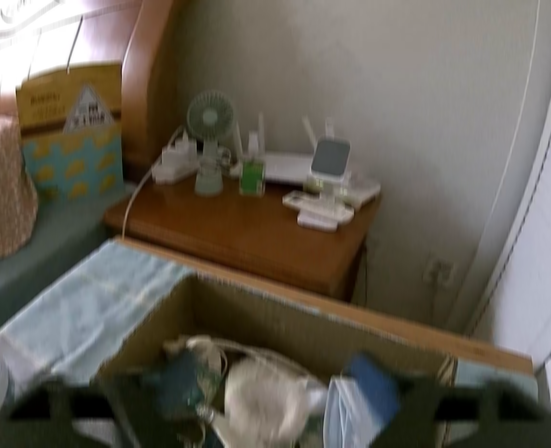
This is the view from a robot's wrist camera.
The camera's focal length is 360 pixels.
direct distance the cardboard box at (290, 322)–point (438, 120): 0.66 meters.
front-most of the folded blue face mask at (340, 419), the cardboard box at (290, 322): The folded blue face mask.
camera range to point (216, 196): 0.74 meters.
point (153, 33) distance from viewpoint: 0.74 meters.
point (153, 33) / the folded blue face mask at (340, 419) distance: 0.86 meters.
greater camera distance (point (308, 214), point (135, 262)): Point (308, 214).
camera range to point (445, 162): 0.76 meters.
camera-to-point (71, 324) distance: 0.33 meters.
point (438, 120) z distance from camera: 0.73 meters.
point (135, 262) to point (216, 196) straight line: 0.33 meters.
